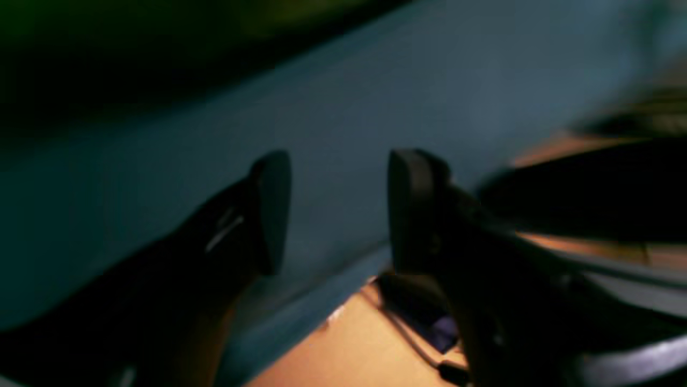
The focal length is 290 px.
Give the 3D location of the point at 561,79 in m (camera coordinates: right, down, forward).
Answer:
(0.143, -0.079, 0.195)

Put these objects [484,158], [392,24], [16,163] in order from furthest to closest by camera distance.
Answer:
[484,158], [392,24], [16,163]

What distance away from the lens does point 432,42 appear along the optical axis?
6.02 inches

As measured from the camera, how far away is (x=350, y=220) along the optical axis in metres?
0.148

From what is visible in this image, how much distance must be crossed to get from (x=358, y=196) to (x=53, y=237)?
0.120 m

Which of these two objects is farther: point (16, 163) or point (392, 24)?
point (392, 24)

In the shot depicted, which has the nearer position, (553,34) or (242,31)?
(242,31)

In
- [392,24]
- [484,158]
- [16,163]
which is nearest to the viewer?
[16,163]

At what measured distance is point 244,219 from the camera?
0.259ft

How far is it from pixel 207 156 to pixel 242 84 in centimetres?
3.3

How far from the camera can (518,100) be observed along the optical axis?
0.598ft

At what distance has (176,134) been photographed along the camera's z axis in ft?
0.374

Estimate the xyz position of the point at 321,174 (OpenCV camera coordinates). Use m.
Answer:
(-0.013, -0.011, 0.139)

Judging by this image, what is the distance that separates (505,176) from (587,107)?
0.092 meters

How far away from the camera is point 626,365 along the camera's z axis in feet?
0.136

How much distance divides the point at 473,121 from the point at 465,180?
0.114 feet

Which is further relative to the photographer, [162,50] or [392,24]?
[392,24]

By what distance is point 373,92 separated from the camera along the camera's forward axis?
144 mm

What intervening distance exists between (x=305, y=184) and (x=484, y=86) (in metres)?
0.121

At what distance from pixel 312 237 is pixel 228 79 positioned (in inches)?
3.06

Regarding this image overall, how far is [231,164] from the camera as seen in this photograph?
0.403 ft

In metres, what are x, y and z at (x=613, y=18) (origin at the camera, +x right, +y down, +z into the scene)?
(0.192, -0.129, 0.207)

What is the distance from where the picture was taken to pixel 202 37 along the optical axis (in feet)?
0.370
